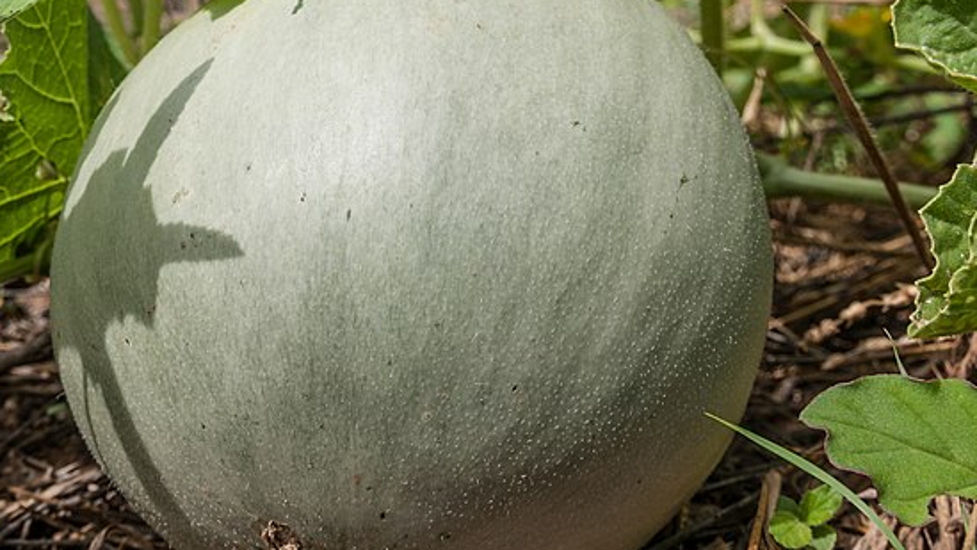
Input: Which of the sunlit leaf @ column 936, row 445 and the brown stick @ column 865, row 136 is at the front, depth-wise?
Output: the sunlit leaf
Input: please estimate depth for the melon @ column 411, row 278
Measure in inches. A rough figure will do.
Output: 16 in
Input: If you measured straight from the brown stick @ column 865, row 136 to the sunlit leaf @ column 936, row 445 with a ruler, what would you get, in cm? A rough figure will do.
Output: 14 cm
